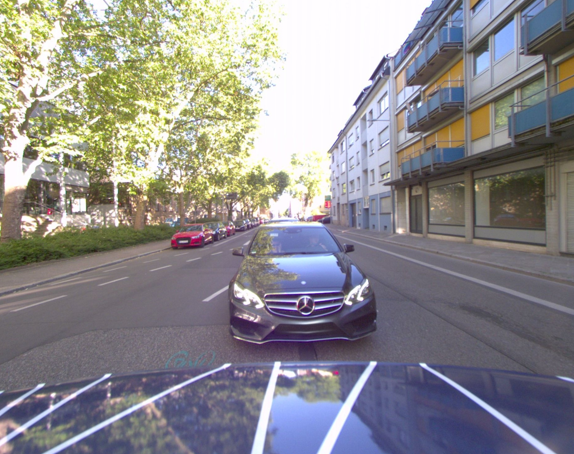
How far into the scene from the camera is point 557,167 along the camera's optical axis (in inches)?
356

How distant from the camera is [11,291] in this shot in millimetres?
7114

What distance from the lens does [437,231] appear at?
53.2ft

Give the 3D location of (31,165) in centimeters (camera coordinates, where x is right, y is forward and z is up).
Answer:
(-978, 1045, 234)

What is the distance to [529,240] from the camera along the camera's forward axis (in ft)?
33.9

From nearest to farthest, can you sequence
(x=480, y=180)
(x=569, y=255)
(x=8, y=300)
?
1. (x=8, y=300)
2. (x=569, y=255)
3. (x=480, y=180)

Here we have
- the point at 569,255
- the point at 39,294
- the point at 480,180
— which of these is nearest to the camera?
the point at 39,294

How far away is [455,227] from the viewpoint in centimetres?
1446

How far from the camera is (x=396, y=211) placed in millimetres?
21455

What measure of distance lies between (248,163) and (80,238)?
80.1 ft

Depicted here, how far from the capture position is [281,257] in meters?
5.50

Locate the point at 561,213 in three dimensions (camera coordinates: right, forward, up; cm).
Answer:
(851, 905, 41)

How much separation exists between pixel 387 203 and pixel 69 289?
21.8m

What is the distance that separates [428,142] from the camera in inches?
661

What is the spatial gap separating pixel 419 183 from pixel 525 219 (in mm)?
6383

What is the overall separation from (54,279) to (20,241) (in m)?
3.06

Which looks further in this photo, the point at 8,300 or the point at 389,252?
the point at 389,252

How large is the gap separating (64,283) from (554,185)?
1547 centimetres

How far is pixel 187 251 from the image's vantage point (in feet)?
50.6

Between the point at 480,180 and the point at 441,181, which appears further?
the point at 441,181

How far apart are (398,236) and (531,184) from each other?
25.9 ft

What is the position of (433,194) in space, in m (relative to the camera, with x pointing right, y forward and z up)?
(8.65, 17.01, 1.92)

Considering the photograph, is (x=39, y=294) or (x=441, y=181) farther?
(x=441, y=181)
